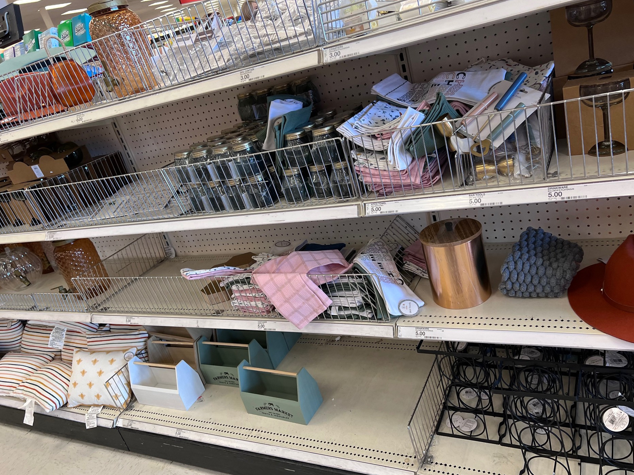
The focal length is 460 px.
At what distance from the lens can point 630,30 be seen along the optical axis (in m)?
1.15

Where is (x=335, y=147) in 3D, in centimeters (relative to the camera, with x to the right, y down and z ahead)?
(5, -25, 128)

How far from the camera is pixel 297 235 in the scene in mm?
1993

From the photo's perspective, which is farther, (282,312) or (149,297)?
(149,297)

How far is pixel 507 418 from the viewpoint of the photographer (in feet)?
4.70

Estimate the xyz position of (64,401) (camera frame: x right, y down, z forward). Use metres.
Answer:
(-1.22, 0.79, 2.25)

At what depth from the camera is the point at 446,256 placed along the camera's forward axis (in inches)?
50.1

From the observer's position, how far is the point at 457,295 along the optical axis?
4.39ft

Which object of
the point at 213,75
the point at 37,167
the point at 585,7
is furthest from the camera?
the point at 37,167

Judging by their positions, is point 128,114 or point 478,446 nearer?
point 478,446

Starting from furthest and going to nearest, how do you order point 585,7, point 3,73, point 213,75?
point 3,73 → point 213,75 → point 585,7

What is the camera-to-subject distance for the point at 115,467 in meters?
2.08

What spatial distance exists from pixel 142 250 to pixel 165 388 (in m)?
0.76

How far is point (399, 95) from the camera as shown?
4.42 ft

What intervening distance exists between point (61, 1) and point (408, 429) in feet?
33.2

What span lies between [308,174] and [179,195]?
58 centimetres

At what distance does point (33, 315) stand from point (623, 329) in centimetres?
243

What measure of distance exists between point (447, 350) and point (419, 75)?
906 mm

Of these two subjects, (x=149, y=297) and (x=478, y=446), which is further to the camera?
(x=149, y=297)

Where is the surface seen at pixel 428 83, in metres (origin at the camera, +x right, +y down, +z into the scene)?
(0.33, -0.46, 1.35)

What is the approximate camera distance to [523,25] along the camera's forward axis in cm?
132

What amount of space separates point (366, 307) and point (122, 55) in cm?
111

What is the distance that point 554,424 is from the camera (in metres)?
1.33
